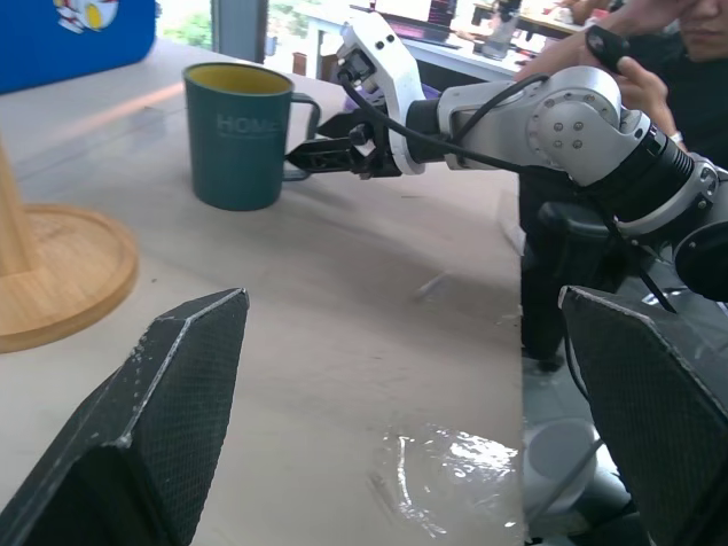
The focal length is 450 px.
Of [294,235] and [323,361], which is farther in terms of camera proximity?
[294,235]

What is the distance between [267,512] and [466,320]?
0.17 metres

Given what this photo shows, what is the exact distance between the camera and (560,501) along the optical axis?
33.9cm

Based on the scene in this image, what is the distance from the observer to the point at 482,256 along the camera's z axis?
356mm

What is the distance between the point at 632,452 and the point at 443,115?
262mm

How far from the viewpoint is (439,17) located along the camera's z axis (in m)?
1.29

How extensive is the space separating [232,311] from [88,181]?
319mm

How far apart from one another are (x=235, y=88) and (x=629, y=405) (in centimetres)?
33.8

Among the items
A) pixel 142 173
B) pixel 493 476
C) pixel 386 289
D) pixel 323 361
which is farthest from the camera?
pixel 142 173

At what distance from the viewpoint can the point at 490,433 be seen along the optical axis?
0.23m

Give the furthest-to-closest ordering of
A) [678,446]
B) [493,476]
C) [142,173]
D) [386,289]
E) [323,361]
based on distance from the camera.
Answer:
1. [142,173]
2. [386,289]
3. [323,361]
4. [493,476]
5. [678,446]

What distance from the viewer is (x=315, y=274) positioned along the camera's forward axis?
300 mm

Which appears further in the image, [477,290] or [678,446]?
[477,290]

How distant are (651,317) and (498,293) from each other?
25.3 centimetres

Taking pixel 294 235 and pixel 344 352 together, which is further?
pixel 294 235

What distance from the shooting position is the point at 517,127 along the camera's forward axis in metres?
0.28

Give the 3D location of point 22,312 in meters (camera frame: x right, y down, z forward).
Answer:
(-0.166, 0.019, 0.219)

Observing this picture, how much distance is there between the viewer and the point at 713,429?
5.9 cm

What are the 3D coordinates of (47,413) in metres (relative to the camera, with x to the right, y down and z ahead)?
(-0.134, 0.060, 0.190)

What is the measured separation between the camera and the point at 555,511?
0.34 m

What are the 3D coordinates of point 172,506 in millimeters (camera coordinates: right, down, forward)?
(-27, 33, 64)

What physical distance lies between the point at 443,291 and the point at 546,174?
0.329ft

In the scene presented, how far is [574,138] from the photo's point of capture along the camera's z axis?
263mm
